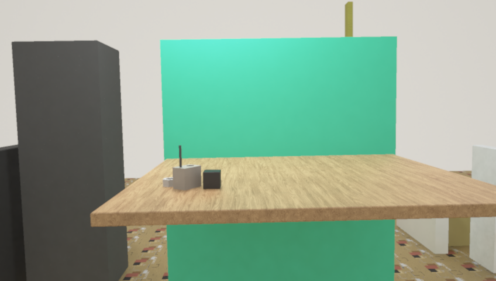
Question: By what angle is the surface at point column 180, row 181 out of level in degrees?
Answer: about 90 deg

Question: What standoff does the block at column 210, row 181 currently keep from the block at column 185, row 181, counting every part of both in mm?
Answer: about 9 mm

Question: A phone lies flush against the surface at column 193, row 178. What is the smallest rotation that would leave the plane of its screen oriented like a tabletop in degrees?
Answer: about 90 deg

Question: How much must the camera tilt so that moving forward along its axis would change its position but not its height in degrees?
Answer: about 5 deg

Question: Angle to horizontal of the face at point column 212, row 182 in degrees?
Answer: about 90 deg

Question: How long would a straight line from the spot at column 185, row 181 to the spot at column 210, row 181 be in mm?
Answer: about 66 mm

